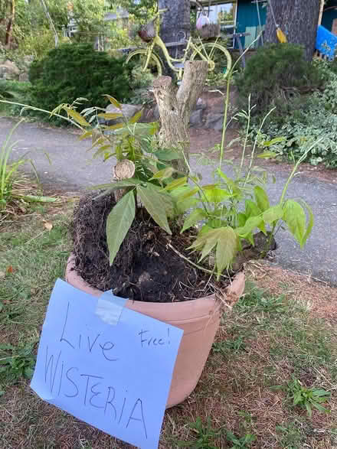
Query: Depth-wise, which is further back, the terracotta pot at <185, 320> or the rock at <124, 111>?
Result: the rock
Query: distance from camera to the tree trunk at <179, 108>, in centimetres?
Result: 110.9 cm
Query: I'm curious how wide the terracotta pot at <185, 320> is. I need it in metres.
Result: 0.360 m
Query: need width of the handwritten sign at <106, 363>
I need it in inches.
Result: 10.4 in
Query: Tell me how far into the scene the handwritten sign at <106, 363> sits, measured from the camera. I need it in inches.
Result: 38.6 in
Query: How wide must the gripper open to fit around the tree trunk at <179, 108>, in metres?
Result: 0.080 m
